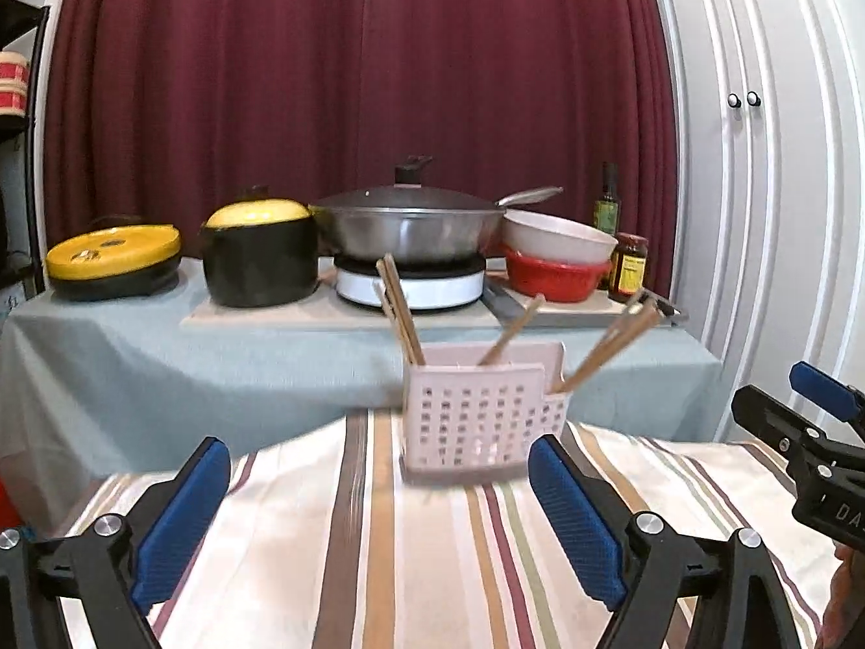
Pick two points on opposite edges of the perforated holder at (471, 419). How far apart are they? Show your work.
Actual size ≈ 14.3 cm
Edges: (485, 343), (487, 470)
Size in the image = √((487 − 485)² + (470 − 343)²) = 127 px
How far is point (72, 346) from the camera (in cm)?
53.8
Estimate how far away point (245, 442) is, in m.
0.556
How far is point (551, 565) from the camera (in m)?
0.304
